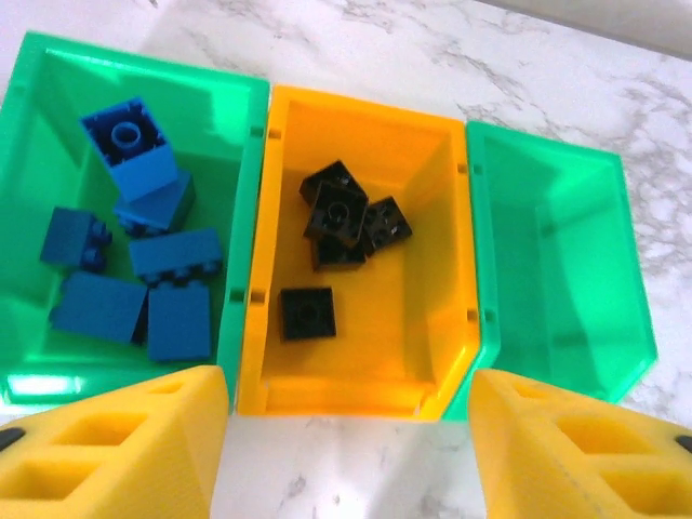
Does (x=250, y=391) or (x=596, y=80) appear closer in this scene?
(x=250, y=391)

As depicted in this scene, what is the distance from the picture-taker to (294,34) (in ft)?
1.134

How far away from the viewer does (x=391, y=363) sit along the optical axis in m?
0.285

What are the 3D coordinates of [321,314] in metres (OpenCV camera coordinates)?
(-0.014, 0.035, 0.261)

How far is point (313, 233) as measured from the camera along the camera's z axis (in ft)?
0.832

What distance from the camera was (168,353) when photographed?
0.728 ft

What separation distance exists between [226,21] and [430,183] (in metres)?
0.211

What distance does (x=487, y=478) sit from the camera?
86 mm

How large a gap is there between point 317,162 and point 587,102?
300 millimetres

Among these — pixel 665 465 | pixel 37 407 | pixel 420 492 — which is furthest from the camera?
pixel 420 492

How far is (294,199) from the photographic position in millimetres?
300

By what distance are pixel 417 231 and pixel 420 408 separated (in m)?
0.117

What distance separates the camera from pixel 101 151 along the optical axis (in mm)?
211

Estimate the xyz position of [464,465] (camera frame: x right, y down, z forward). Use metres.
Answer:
(0.081, 0.140, 0.283)

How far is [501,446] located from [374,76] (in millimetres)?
335

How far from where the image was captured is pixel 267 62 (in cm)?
33.1

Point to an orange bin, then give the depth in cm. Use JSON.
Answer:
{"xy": [369, 141], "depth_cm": 27.1}

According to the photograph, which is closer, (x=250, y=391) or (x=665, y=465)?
(x=665, y=465)
